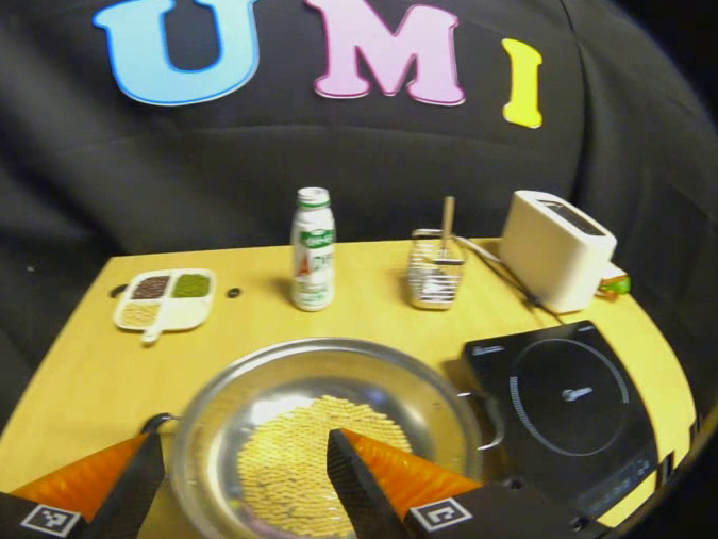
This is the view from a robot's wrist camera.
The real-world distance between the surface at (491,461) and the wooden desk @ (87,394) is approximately 506mm.
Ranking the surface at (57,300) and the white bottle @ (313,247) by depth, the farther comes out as the surface at (57,300).
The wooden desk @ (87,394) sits 306mm from the camera.
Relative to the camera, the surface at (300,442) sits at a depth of 321mm.
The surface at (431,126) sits 702mm from the camera.
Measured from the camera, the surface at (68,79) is 388mm away.
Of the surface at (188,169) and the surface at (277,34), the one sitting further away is the surface at (188,169).
